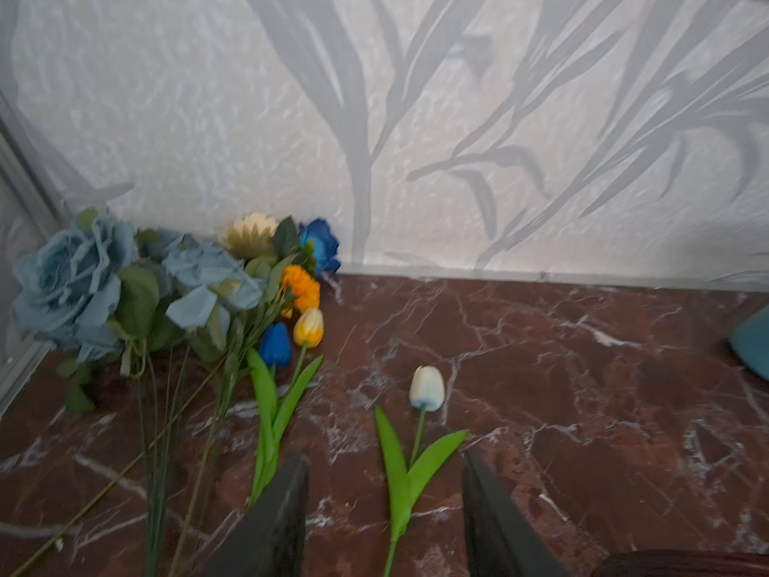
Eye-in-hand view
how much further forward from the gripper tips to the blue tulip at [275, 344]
22.6 centimetres.
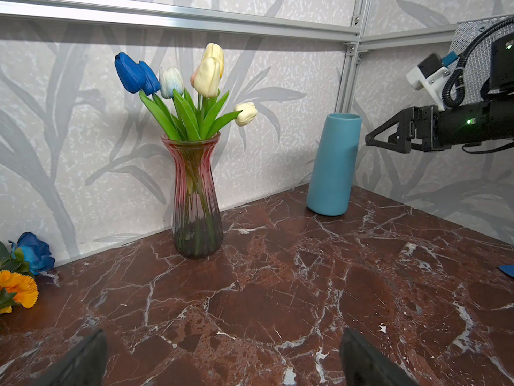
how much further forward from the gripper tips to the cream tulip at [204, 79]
27.3 centimetres.
